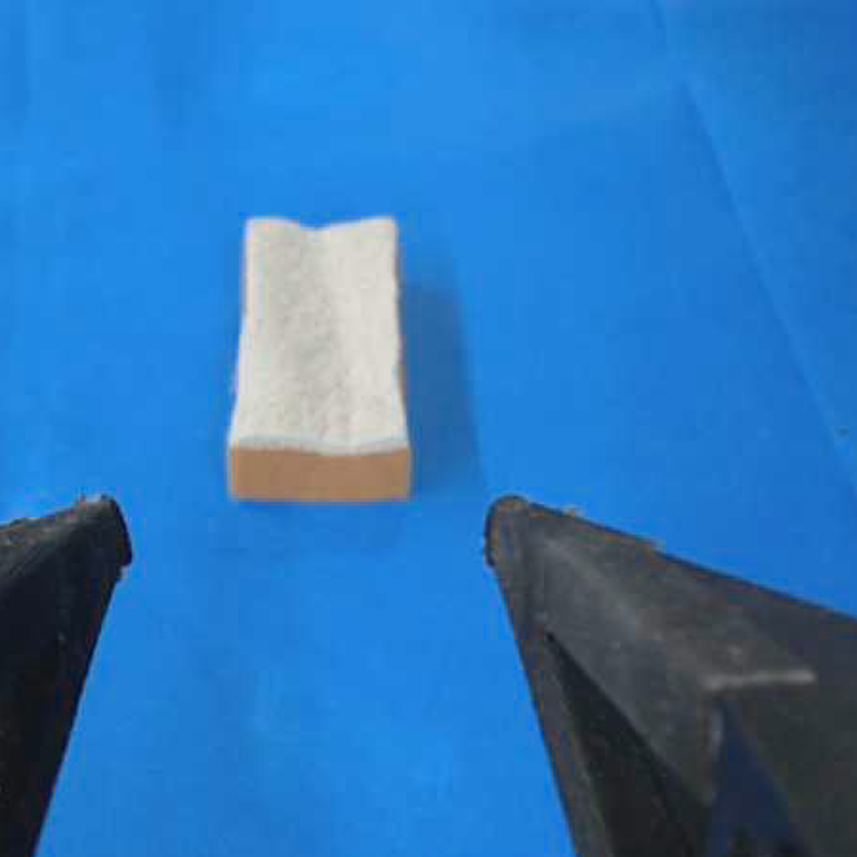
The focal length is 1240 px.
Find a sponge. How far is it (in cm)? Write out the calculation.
Pixel: (321, 359)
Edge pixels: (237, 359), (401, 359)
Span in the image = 401 − 237 = 164 px
Actual span ≈ 5.3 cm
Depth = focal length × actual span / span in the image = 1240 × 5.3 / 164 = 40.1 cm
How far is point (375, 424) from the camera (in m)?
0.39
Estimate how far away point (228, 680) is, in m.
0.36
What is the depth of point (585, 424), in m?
0.42
